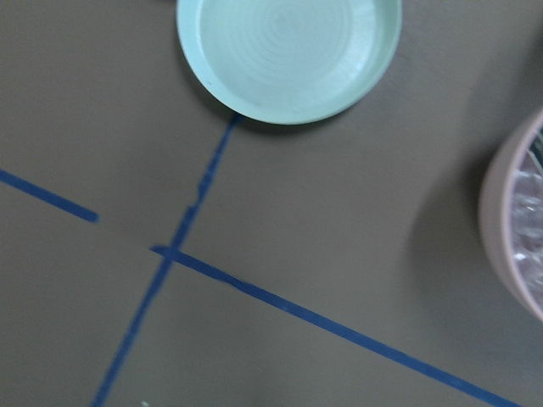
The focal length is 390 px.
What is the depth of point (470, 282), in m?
0.35
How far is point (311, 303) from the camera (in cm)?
34.6
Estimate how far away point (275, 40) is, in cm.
34.2
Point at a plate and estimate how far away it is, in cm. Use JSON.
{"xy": [282, 61], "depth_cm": 34.2}
